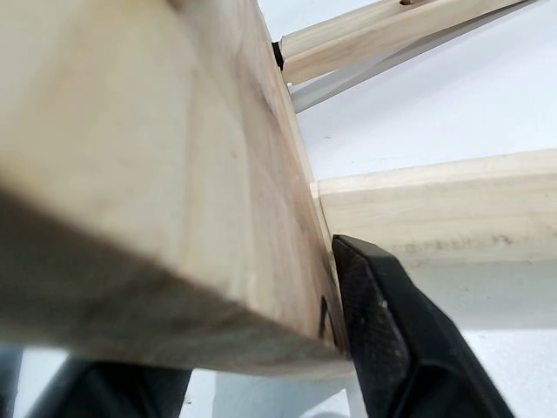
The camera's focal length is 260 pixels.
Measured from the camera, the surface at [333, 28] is 7.6 inches away.
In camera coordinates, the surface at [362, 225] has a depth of 4.0 inches.
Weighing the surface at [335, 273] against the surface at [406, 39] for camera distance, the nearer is the surface at [335, 273].
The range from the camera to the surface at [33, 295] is 1.4 inches.
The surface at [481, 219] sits 3.4 inches from the camera.
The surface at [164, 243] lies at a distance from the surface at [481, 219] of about 3.8 inches.
